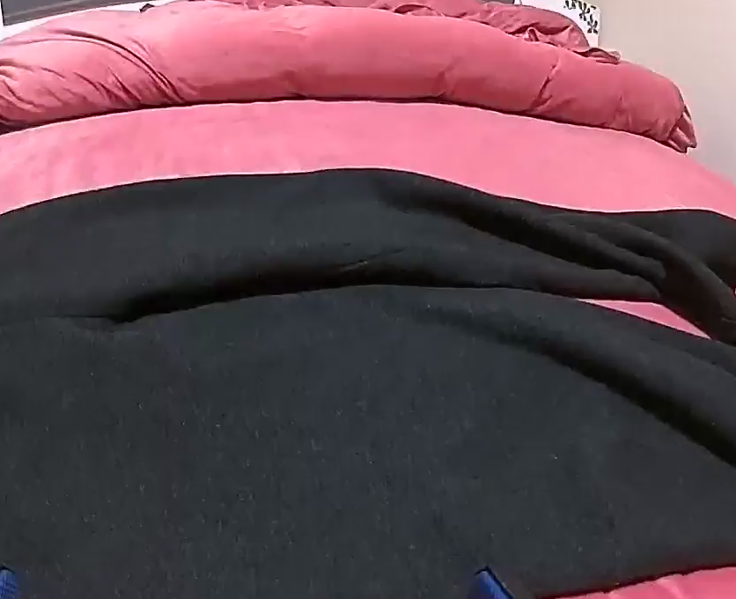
How far off is the point at <107, 299> from whoever took this picture? Report lengths in millimetres.
=> 314mm
How far off is the pants near <254, 425> from whoever took this picture? Report lengths in millimetres.
=> 263mm
How far off is the point at <475, 296> from whoever took this picture? Report lengths in millimetres.
=> 371mm
How far off is the point at <335, 493> from whoever took this picture? Report lengths in millimetres.
=> 241mm
How far off is the point at <419, 190> from whoever took this picture? Report lengths in millimetres.
=> 505mm
How far off is the point at <289, 188> from whoever took this picture? Report lengths in millimetres.
=> 492mm
